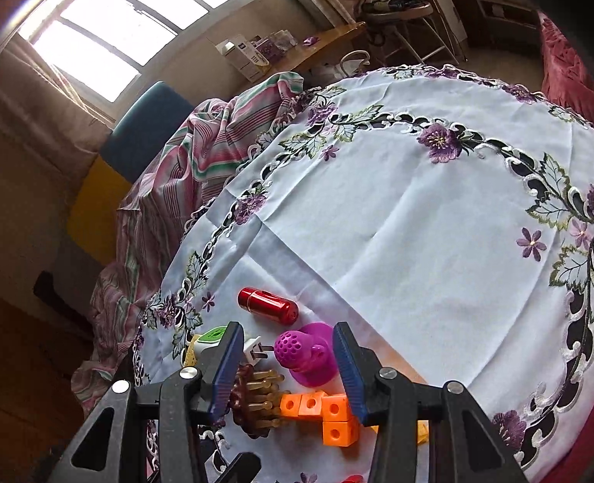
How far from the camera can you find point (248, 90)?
44.4 centimetres

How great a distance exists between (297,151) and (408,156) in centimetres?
18.1

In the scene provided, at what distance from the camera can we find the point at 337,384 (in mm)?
160

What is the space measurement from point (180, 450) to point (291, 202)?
282mm

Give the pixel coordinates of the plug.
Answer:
(216, 336)

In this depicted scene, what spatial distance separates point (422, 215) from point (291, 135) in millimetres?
277

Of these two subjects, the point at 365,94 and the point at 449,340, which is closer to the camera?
the point at 449,340

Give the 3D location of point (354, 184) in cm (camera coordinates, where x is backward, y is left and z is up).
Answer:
(-25.3, -6.4, 6.3)

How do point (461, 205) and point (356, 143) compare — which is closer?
point (461, 205)

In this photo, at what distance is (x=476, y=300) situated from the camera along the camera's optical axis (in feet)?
0.424

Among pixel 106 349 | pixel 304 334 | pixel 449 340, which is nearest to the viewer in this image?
pixel 449 340

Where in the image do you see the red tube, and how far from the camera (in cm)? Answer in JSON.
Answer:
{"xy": [268, 305], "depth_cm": 21.6}

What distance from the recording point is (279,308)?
20.8 centimetres

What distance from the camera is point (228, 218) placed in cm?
37.5

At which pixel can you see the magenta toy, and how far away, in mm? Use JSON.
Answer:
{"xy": [306, 355], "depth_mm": 158}

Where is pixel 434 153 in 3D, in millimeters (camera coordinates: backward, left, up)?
(-208, -144, 96)

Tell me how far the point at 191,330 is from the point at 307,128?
36.9 centimetres

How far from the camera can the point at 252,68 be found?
2.461ft

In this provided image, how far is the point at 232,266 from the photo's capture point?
310mm

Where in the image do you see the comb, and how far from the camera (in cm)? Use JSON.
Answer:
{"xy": [256, 399], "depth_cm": 14.6}

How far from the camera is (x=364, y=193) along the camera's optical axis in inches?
9.45

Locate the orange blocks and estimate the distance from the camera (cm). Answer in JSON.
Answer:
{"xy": [324, 413], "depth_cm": 13.3}
